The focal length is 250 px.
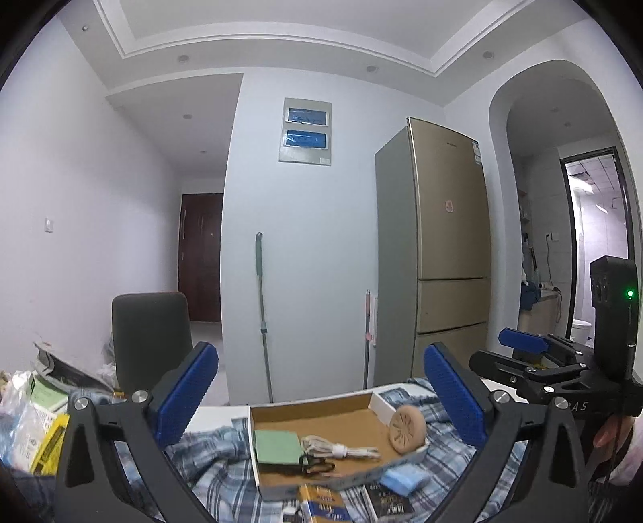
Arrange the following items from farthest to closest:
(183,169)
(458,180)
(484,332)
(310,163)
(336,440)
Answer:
(183,169)
(310,163)
(484,332)
(458,180)
(336,440)

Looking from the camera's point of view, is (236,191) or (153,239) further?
(153,239)

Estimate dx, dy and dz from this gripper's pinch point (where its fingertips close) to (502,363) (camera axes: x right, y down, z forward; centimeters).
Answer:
(12.5, 2.8, -0.3)

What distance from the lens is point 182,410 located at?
2.79 inches

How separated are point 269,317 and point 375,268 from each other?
72.4 cm

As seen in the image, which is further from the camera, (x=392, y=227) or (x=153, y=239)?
(x=153, y=239)

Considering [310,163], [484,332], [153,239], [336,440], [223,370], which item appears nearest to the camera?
[336,440]

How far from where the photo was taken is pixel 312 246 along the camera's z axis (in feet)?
4.79

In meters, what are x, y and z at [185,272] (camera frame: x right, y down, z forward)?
(-2.265, 0.007, 3.671)

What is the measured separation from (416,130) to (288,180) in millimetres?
799

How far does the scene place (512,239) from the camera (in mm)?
1299

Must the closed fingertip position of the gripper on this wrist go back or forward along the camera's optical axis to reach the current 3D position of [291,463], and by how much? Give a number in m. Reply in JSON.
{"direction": "forward", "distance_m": 0.128}

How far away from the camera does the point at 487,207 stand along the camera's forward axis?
114.5cm

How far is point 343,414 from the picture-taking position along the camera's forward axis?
0.42 m

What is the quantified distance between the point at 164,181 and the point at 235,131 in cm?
232.1

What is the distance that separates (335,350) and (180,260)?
3316 millimetres

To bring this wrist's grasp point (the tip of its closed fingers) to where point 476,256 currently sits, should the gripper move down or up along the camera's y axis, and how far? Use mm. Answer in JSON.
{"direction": "up", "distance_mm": 118}

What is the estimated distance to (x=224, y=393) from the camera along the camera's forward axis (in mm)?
1781

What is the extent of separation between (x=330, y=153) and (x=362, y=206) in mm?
406

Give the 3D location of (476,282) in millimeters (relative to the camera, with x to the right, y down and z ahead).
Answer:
(830, 58, 1136)

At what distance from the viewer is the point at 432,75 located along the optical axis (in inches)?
51.40

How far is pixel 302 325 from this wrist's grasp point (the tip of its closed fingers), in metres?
1.36

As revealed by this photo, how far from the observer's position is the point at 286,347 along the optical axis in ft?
4.71

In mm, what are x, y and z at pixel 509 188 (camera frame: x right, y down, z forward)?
(1316, -582, 1287)

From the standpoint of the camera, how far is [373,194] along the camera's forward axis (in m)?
1.53

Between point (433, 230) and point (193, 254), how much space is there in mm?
3716

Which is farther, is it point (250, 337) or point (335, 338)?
point (335, 338)
